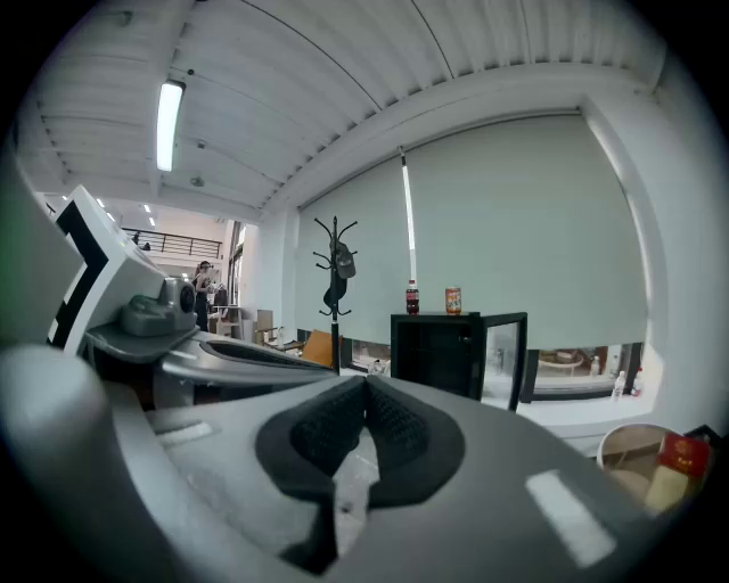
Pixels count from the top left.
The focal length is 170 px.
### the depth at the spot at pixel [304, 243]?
8 ft from the camera.

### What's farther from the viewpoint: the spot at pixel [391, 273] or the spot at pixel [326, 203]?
The spot at pixel [326, 203] is the farther one.

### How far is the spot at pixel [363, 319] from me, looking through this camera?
Approximately 5 ft.

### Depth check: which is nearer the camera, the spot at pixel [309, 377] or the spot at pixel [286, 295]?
The spot at pixel [309, 377] is nearer the lens.

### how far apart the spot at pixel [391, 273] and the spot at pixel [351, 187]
4 ft

